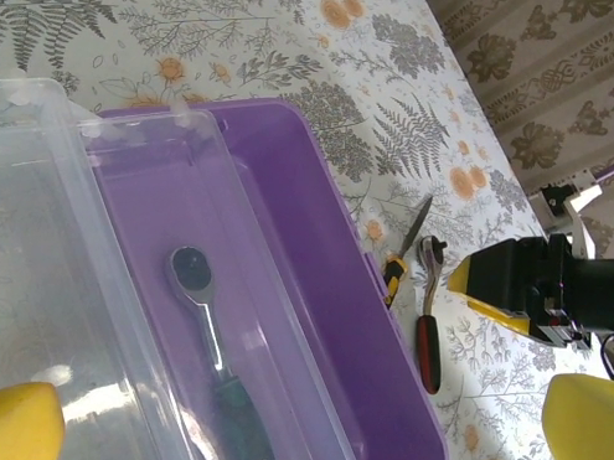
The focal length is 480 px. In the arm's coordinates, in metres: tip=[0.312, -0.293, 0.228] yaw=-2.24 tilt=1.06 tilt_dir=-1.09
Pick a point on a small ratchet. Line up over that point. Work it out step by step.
Small ratchet: pixel (431, 247)
Where the gripper would land: (66, 445)
Offset right in the picture ≈ 0.289 m
Offset up in the picture ≈ 0.175 m
Picture right, in the arm's axes = (cos(yaw), sin(yaw)) = (cos(-2.24), sin(-2.24)) = (-0.620, -0.784)
Picture up, in the arm's axes = (-sin(yaw), cos(yaw)) = (0.784, -0.620)
Move = offset right × picture right + offset up × picture up = 0.289 × (-0.620, -0.784) + 0.175 × (0.784, -0.620) = (-0.042, -0.335) m
New position = tip + move = (0.312, -0.293) + (-0.042, -0.335) = (0.270, -0.628) m
Distance to move = √((-0.042)² + (-0.335)²) = 0.338 m
Lined up already (within 0.02 m)? 0.338 ≥ 0.02, so no
